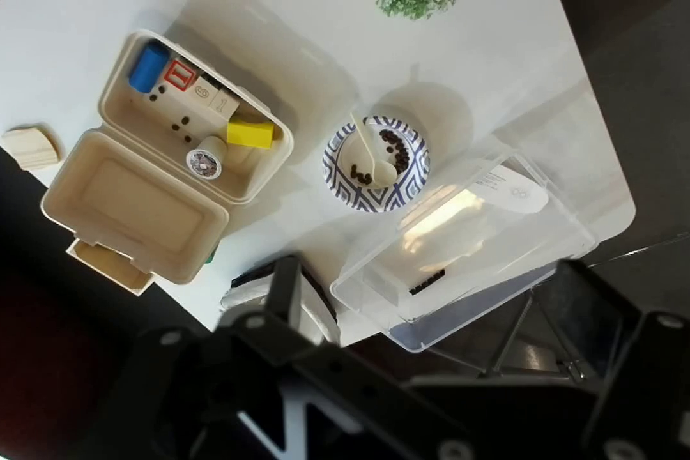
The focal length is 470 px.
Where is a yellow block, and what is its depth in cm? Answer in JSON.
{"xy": [252, 135], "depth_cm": 64.0}
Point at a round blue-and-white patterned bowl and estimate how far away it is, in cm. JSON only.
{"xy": [371, 200], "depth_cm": 70.4}
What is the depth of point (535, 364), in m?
1.920
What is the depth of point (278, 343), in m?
0.107
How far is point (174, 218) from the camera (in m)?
0.721
